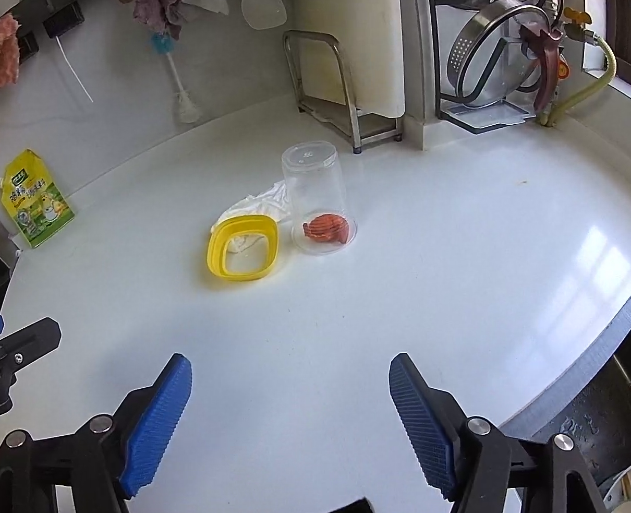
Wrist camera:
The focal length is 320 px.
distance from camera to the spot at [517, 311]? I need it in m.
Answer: roughly 0.236 m
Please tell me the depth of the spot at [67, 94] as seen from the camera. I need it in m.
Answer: roughly 0.374 m
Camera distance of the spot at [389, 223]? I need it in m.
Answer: roughly 0.329 m
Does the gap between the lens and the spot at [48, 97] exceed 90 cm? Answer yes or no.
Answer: no
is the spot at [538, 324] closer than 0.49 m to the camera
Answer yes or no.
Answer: yes
